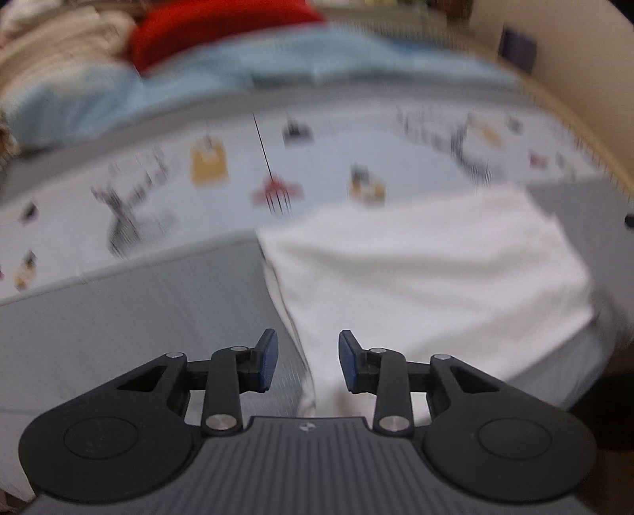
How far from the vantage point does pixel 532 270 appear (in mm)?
339

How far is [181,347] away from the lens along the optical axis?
294mm

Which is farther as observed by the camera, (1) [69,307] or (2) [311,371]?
(1) [69,307]

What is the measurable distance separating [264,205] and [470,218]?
0.308 metres

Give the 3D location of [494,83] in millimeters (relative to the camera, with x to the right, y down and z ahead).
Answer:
(679, -669, 773)

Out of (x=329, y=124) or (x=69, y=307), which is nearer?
(x=69, y=307)

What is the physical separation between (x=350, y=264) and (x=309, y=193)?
136 mm

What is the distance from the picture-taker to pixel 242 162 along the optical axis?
18.40 inches

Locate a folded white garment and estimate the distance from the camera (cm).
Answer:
[428, 285], 33.1 cm

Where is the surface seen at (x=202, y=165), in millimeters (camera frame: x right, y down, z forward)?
(-186, -171, 465)

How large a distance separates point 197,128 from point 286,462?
633 mm

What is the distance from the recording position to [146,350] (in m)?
0.290

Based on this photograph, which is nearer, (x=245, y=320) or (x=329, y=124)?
(x=245, y=320)

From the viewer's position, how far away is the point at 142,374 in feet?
0.253

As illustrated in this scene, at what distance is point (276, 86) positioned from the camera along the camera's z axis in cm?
64.6

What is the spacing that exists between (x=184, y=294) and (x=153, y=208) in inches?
6.89

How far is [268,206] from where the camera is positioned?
40.8cm

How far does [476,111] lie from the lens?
620 millimetres
